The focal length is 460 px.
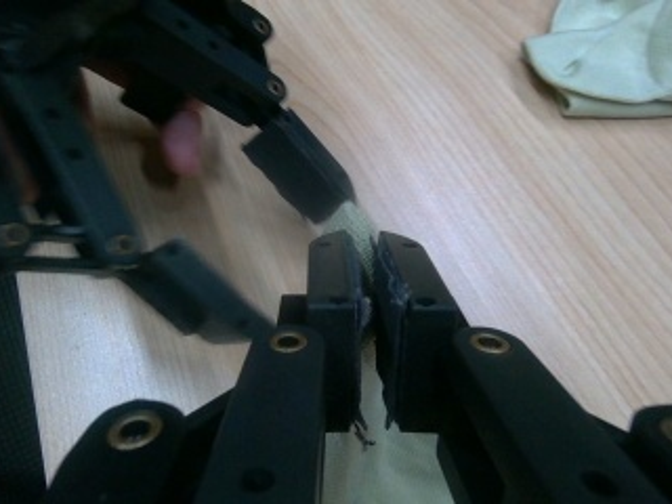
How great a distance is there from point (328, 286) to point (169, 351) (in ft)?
0.314

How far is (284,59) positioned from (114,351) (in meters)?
0.152

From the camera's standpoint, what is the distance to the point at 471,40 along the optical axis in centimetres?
23.2

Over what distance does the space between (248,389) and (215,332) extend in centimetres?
6.5

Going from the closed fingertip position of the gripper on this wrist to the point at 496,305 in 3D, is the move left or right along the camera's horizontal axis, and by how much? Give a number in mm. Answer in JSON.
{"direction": "right", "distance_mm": 55}

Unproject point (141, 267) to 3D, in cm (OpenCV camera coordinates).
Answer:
(-4.8, 0.4, 11.0)

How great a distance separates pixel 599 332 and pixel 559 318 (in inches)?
0.57

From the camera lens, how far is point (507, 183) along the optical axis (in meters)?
0.194

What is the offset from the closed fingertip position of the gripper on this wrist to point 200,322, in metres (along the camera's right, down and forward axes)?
(-0.040, 0.012, 0.007)

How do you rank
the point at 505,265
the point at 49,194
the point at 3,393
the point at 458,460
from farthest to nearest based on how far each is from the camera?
the point at 505,265
the point at 3,393
the point at 49,194
the point at 458,460

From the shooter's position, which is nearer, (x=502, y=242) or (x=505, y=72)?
(x=502, y=242)

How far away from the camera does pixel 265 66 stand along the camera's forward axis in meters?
0.157

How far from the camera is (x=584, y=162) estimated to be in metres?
0.201

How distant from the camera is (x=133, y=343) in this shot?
153 mm

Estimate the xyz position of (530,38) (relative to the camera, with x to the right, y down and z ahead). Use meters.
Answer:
(0.092, -0.101, 0.219)

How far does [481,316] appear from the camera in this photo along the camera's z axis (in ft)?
0.547

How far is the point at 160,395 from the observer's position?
0.146 metres

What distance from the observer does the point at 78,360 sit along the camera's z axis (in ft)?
0.488

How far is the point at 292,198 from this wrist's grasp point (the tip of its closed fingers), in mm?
63

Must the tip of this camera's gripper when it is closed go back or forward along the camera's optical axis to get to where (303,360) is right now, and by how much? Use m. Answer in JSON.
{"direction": "back", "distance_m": 0.047}

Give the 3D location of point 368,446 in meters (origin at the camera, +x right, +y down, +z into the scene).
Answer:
(0.008, 0.047, 0.111)

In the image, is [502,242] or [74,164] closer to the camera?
[74,164]

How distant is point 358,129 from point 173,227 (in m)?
0.090

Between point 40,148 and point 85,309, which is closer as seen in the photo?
point 40,148

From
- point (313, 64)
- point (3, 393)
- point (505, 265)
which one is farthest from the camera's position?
point (313, 64)

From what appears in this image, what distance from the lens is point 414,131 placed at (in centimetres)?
20.3

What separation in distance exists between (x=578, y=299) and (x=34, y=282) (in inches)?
7.83
